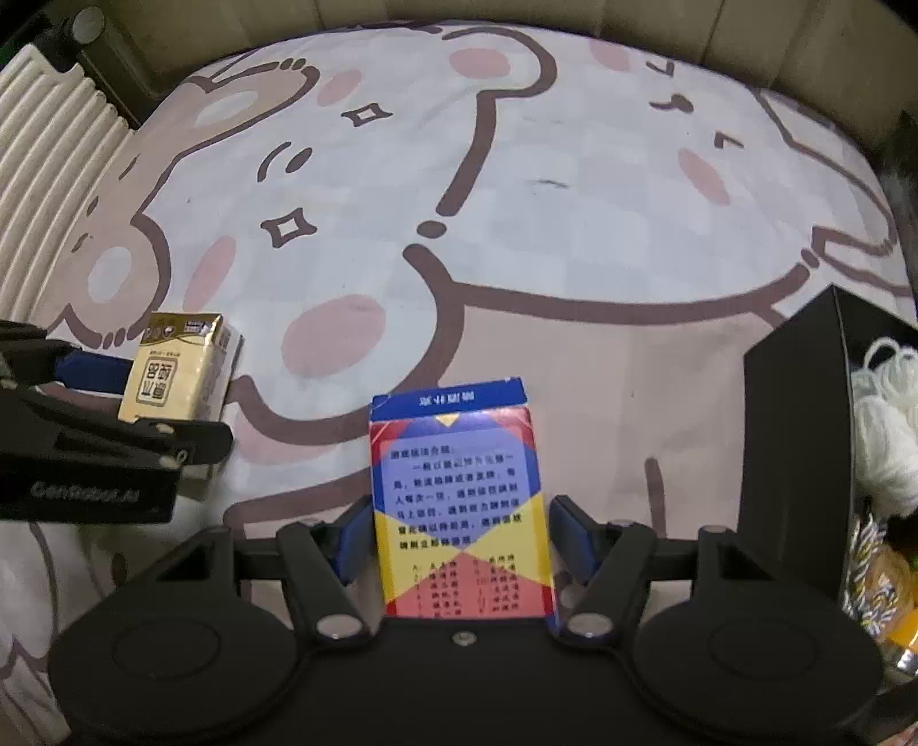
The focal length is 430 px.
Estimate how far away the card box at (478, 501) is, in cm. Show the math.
Actual size: about 5.3 cm
Opposite edges: (373, 512), (542, 496)
Apparent size = sqrt((542 - 373)^2 + (512 - 496)^2) = 170 px
Depth = focal length * actual size / apparent size = 430 * 5.3 / 170 = 13.4 cm
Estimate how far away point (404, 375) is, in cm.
17.9
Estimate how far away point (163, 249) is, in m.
0.215
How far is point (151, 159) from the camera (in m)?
0.253
